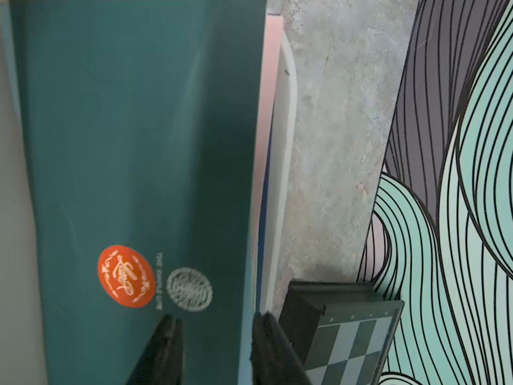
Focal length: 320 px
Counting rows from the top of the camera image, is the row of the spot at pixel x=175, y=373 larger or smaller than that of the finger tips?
The row number is larger for the spot at pixel x=175, y=373.

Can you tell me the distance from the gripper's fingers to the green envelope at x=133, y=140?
Around 7.0 centimetres, I'd say.

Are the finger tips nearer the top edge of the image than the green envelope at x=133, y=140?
No.

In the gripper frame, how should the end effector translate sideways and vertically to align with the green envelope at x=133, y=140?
The gripper should go 3.2 centimetres to the left and 3.5 centimetres up.

